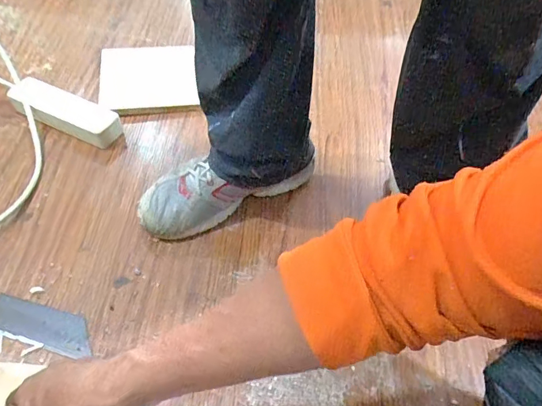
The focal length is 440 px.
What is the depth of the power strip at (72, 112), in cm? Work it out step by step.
Opposite edges: (9, 88), (119, 137)
True span ≈ 20.5 cm
Span in the image = sqrt((119 - 9)^2 + (137 - 88)^2) = 120 px
Depth = focal length * true span / span in the image = 440 * 20.5 / 120 = 75.2 cm
